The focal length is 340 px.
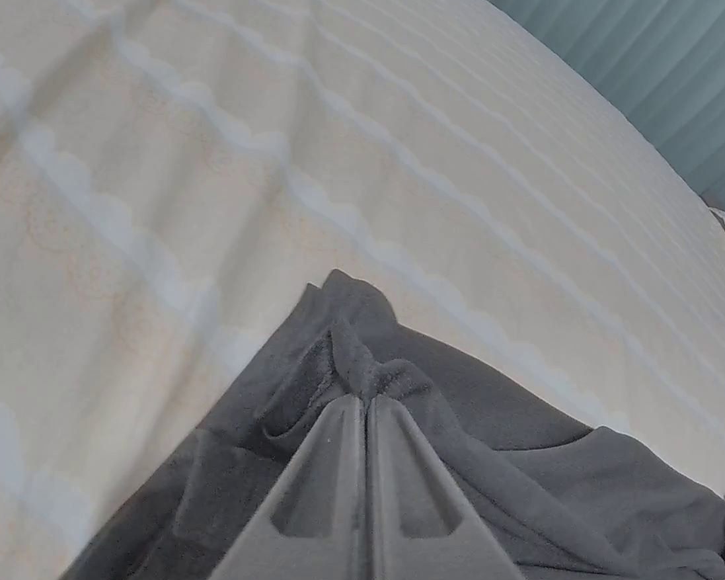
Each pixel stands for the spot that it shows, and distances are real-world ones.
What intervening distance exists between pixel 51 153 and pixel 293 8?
9.07 inches

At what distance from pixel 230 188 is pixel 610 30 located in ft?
5.136

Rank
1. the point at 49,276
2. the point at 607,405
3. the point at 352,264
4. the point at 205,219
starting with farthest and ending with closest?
the point at 607,405 > the point at 352,264 > the point at 205,219 > the point at 49,276

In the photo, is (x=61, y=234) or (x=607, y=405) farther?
(x=607, y=405)

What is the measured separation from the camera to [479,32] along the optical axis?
1.537 ft

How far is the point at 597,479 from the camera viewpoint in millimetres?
134

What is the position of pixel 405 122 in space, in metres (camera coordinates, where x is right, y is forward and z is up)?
(0.030, 0.215, 0.114)

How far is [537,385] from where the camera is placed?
160 millimetres

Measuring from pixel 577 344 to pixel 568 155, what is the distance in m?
0.260

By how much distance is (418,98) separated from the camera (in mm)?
239

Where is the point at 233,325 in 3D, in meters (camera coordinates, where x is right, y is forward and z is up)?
(-0.043, 0.112, -0.012)

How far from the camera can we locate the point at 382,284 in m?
0.148

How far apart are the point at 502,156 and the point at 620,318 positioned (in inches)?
6.29

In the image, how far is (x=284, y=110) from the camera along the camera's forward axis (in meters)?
0.164

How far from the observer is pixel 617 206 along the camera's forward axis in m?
0.340

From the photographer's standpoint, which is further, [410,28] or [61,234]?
[410,28]

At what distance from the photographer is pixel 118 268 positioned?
0.100m

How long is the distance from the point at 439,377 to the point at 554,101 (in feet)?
1.736

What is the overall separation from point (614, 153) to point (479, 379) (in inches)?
22.30

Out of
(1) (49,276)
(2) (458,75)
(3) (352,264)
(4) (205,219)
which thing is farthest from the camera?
(2) (458,75)

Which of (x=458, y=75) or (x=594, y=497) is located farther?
(x=458, y=75)

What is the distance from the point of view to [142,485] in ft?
0.261

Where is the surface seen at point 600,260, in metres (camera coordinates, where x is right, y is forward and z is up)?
(0.200, 0.252, 0.018)
